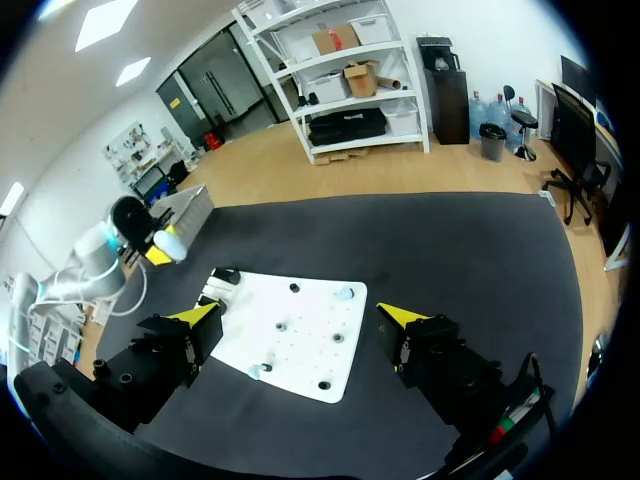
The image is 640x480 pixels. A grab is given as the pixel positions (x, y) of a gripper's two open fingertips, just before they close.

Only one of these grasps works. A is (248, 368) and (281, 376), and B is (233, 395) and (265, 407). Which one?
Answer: A

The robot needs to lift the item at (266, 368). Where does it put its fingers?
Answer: [[260, 394], [267, 350]]

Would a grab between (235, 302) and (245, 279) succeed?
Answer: No

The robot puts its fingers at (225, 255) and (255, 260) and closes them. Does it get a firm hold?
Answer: No

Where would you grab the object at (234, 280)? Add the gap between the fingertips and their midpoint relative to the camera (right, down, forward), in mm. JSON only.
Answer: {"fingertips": [[219, 287], [229, 267]], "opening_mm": 44, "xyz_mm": [-151, 81, 365]}

